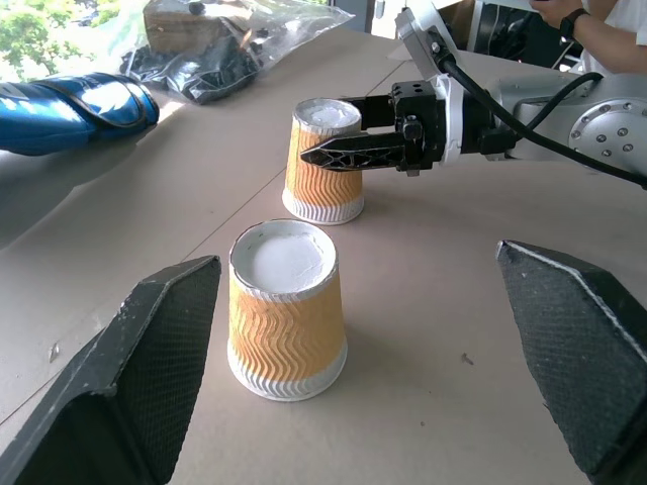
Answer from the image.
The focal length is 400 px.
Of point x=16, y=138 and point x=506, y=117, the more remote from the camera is point x=16, y=138.
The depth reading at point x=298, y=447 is 8.2 inches.
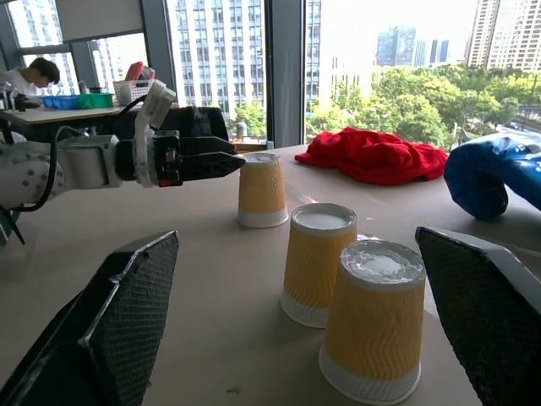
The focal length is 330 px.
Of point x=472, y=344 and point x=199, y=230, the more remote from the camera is point x=199, y=230.
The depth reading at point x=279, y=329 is 10.5 inches.
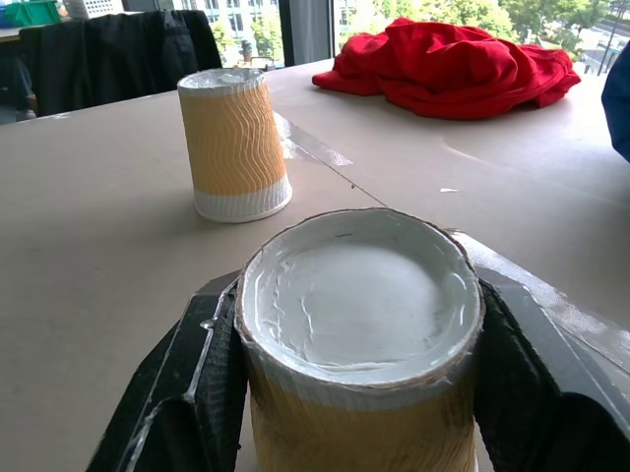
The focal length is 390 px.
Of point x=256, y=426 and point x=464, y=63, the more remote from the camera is point x=464, y=63.
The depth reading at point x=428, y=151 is 13.0 inches.
